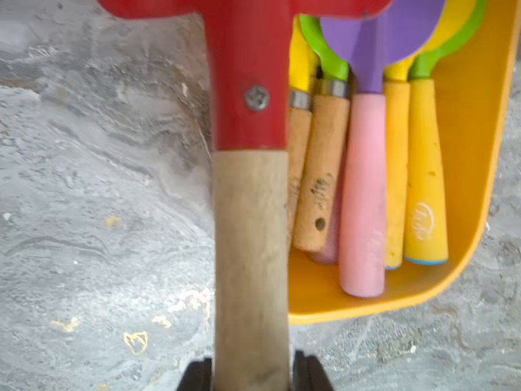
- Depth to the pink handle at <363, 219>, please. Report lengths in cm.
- roughly 20 centimetres
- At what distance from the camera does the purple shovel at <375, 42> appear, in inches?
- roughly 7 inches
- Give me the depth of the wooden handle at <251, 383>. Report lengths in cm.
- roughly 7 centimetres
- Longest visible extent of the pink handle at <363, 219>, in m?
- roughly 0.10 metres
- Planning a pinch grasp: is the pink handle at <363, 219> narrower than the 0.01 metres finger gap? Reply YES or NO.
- NO
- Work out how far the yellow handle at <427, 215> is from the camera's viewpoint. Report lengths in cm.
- roughly 22 centimetres
